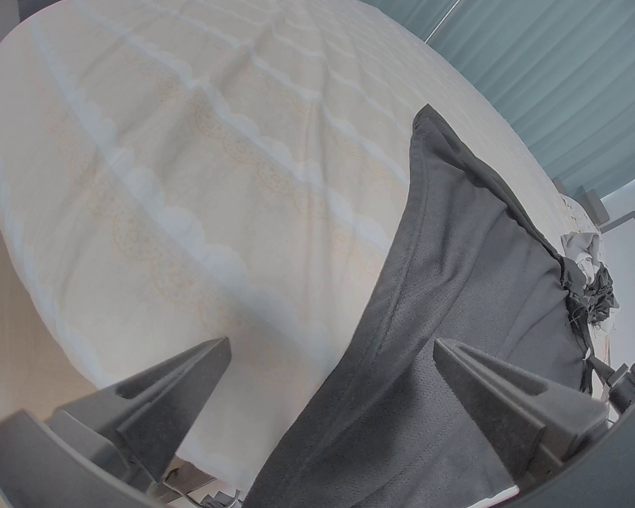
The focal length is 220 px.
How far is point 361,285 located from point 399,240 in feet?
0.139

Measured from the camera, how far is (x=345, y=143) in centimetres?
15.9

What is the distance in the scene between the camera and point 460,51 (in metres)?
0.844

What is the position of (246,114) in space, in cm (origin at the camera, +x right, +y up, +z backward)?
(-5.0, 9.5, -13.2)

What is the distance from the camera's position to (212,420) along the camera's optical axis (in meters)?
0.077

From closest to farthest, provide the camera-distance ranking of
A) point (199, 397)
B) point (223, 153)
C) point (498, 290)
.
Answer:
point (199, 397) < point (223, 153) < point (498, 290)

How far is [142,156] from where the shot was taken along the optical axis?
0.309 ft

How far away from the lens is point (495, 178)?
22.0cm

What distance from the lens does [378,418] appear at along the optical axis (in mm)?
91

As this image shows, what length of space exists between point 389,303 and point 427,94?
0.390 m

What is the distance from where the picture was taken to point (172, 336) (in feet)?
0.267

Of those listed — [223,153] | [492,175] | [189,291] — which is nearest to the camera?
[189,291]

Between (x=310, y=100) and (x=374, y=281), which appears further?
(x=310, y=100)

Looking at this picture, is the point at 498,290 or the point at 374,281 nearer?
the point at 374,281

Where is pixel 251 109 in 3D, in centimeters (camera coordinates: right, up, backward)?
(-4.8, 10.2, -13.6)

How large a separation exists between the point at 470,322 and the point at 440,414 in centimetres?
6.6

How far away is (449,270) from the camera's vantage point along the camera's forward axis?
13.6 cm

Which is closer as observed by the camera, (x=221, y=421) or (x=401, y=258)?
(x=221, y=421)

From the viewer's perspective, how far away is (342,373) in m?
0.098

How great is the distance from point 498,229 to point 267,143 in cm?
25.9

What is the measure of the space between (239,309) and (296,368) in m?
0.037

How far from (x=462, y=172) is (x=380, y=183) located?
14.3cm

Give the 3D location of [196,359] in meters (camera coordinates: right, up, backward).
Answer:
(-0.043, -0.038, -0.069)
